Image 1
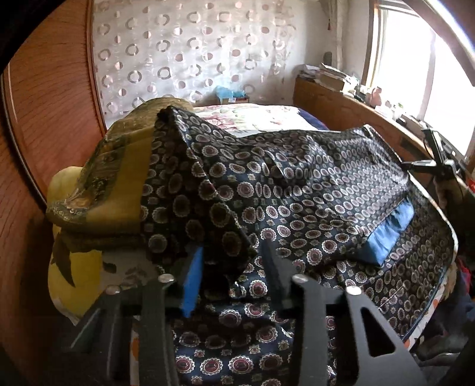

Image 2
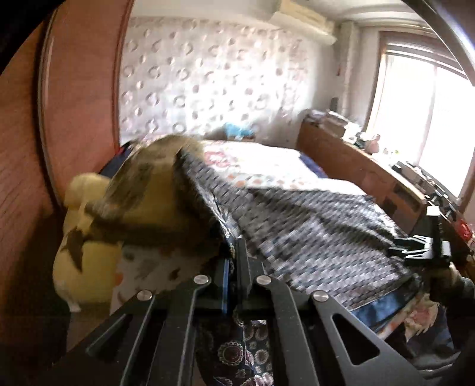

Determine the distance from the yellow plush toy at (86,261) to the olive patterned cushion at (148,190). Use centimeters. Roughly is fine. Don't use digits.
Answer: Twenty centimetres
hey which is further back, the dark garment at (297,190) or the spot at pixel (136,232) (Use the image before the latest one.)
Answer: The dark garment at (297,190)
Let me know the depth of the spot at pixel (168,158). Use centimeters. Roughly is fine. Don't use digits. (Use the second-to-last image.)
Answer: Sixteen centimetres
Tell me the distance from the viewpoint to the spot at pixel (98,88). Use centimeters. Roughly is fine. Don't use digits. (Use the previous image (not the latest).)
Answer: One hundred twenty-three centimetres
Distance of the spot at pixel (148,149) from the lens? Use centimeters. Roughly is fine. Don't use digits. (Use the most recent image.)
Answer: Thirty-five centimetres
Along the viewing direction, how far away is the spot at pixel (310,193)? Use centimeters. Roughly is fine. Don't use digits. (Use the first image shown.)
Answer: Twenty-two centimetres
